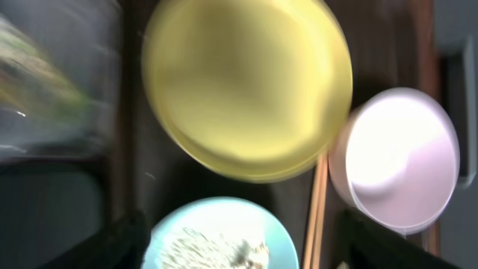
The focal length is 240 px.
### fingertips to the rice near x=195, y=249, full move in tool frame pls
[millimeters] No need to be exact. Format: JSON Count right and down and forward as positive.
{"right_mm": -39, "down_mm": 110, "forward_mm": 74}

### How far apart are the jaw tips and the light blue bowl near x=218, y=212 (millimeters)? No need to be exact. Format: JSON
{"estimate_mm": 126}

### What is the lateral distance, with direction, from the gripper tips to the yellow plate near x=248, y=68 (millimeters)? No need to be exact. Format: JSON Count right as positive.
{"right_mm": 7}

